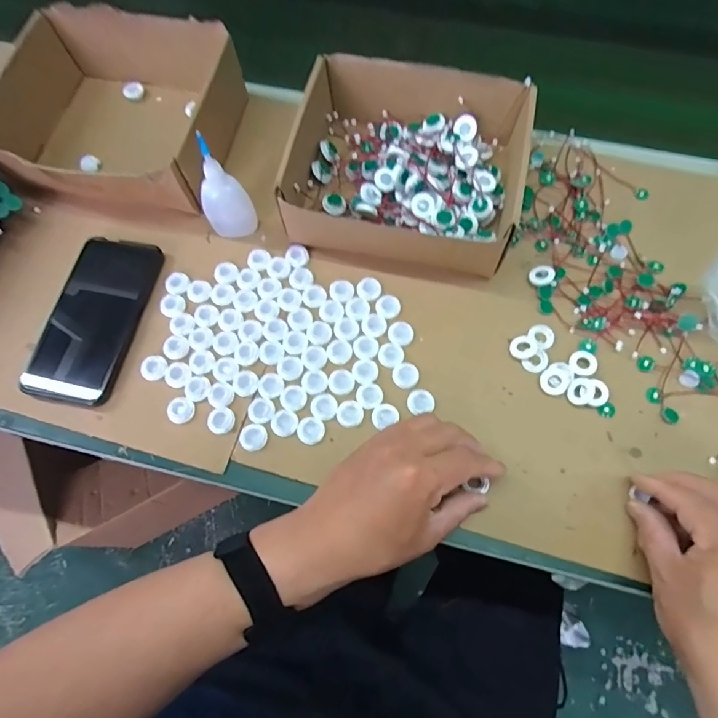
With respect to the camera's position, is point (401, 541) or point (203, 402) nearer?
point (401, 541)

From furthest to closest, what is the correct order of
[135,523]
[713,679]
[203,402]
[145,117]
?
[135,523], [145,117], [203,402], [713,679]

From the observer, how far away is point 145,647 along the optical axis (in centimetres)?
26.6

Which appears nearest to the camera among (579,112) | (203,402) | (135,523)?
(203,402)

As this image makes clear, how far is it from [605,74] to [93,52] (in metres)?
0.68

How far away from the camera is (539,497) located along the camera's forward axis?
1.179ft

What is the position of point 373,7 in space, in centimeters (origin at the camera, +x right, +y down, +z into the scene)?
(1.8, -43.9, 60.3)

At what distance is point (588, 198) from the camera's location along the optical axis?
47.0 centimetres

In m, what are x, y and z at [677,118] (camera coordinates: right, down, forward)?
(0.429, -0.322, 0.629)

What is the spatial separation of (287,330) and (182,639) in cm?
25.2

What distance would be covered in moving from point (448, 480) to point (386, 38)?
566 mm

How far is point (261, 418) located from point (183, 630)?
165 millimetres

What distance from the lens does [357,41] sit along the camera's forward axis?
23.59 inches

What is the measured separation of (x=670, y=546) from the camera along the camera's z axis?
30.5 centimetres

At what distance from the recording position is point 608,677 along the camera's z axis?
0.89 m

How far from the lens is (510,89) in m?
0.45

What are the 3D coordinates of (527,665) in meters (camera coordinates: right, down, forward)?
(0.184, 0.334, 0.473)

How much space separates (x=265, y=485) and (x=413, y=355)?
17.0cm

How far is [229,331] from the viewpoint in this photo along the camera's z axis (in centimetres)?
42.2

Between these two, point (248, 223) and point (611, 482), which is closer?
point (611, 482)

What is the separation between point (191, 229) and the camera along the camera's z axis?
1.544 feet

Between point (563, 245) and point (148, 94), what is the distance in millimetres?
485

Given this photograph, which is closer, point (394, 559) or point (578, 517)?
point (394, 559)
